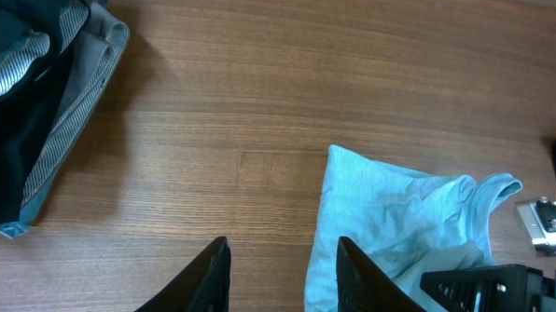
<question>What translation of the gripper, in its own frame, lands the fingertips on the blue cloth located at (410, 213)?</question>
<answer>13.5 cm right / 13.7 cm down / 18.9 cm forward.</answer>
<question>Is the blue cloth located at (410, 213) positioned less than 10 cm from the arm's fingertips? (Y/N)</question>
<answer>N.</answer>
